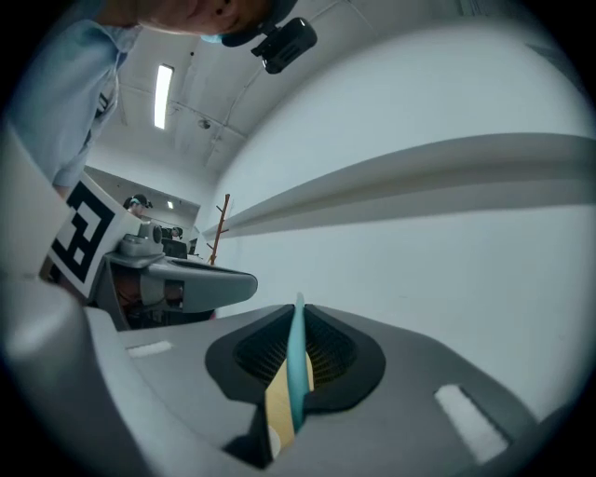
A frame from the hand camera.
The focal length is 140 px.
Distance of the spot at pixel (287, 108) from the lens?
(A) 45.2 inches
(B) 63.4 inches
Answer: A
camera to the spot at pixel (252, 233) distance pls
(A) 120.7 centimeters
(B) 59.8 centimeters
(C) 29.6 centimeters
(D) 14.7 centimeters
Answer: A
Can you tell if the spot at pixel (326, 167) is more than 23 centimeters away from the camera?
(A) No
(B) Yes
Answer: B
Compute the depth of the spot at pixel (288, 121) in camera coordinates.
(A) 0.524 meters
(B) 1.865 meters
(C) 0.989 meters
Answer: C
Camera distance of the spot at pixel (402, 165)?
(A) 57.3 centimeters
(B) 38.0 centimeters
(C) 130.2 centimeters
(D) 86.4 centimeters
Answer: B
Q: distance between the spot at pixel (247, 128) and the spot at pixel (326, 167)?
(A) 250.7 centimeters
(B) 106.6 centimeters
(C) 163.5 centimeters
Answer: A
